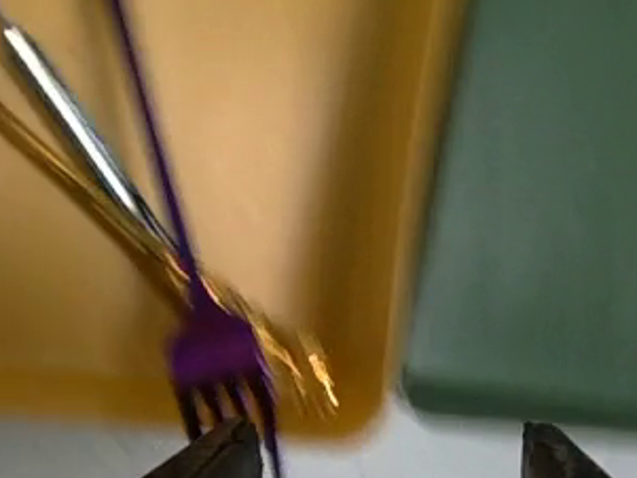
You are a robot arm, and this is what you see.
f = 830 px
Need to know if the yellow box near x=11, y=381 is further from the camera than the green box near x=625, y=191.
Answer: No
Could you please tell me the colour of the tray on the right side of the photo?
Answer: Dark green
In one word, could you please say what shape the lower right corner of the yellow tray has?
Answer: Rounded
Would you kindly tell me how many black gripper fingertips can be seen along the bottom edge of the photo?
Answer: There are two black gripper fingertips.
How far is the yellow box near x=11, y=381 to the green box near x=625, y=191 (inches)?
Answer: About 8.9 in apart.
